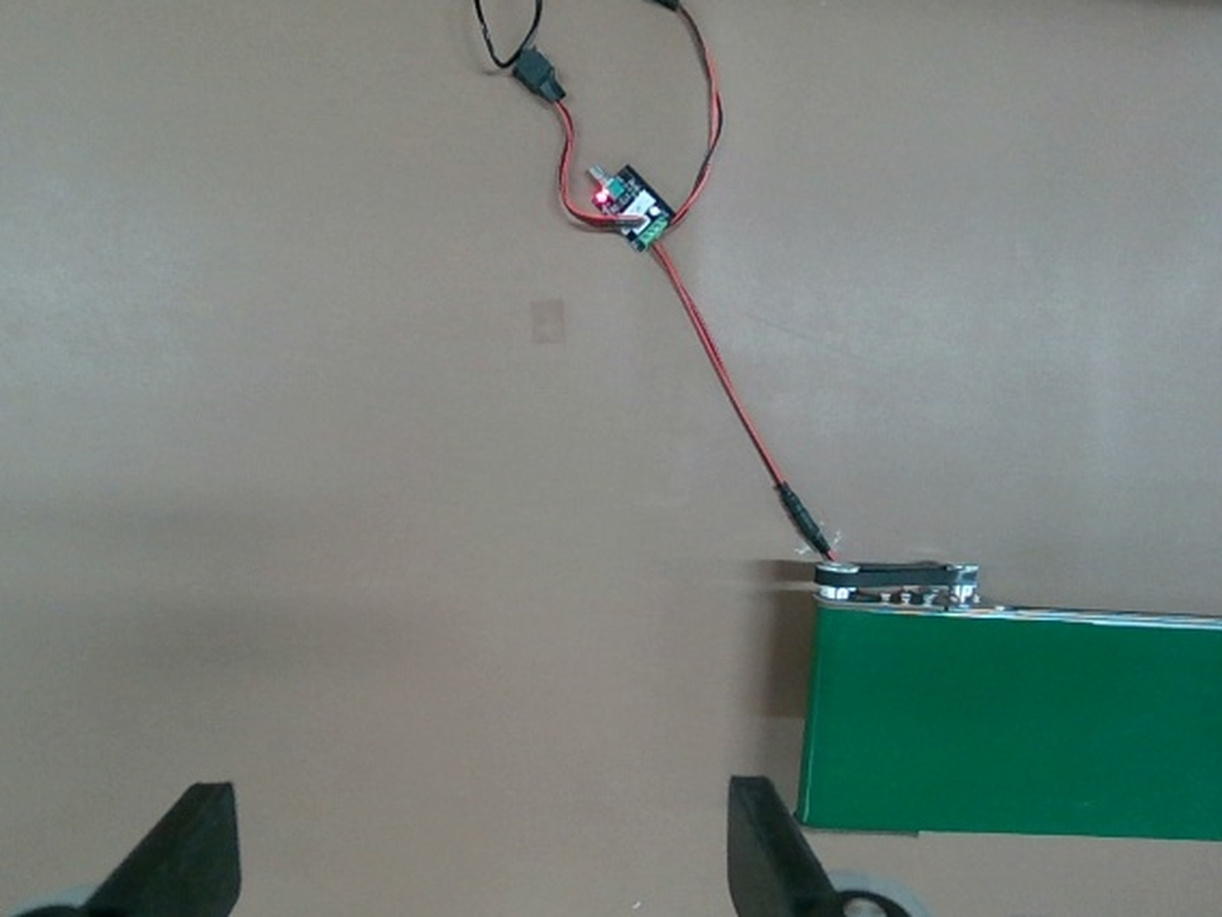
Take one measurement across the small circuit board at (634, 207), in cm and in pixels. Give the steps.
True size ≈ 6.3 cm
Edge pixels: (597, 167), (659, 235)
Size in the image = √((659 − 597)² + (235 − 167)²) = 92 px
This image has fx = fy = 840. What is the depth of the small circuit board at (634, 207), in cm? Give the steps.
Depth = focal length × true size / size in the image = 840 × 6.3 / 92 = 57.5 cm
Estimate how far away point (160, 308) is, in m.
0.57
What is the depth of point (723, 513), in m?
0.60
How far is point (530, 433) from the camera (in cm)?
58.7
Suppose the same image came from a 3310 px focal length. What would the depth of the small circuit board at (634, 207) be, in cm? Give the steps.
Depth = focal length × true size / size in the image = 3310 × 6.3 / 92 = 226.7 cm
